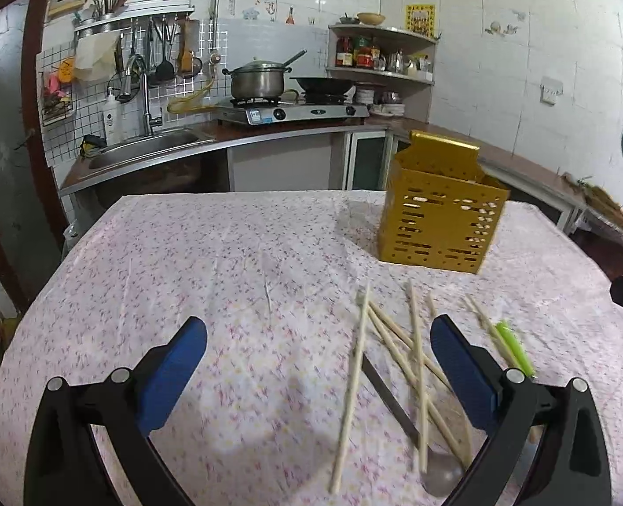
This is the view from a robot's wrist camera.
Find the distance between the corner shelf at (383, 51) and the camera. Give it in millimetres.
approx. 1488 mm
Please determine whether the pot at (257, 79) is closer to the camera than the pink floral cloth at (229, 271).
no
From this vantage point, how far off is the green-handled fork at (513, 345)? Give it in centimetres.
approx. 22.8 cm
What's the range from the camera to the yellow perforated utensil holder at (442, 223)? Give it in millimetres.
approx. 312 mm
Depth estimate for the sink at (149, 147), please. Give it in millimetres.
approx. 1023 mm
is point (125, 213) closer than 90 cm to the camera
yes
